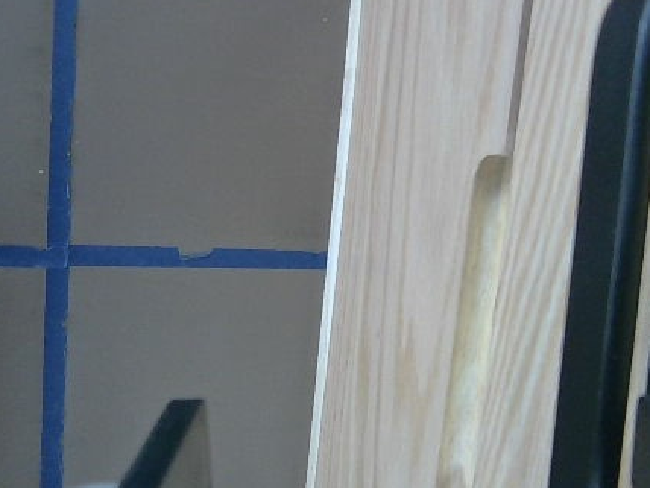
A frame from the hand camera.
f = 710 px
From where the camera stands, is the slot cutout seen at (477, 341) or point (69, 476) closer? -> The slot cutout seen at (477, 341)
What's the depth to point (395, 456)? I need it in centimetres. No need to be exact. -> About 28 centimetres
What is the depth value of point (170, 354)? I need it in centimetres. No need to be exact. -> About 35 centimetres
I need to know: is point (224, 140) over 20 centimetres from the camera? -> Yes
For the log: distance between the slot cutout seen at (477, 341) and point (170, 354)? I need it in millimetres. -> About 175 millimetres
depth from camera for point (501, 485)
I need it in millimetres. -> About 206 millimetres
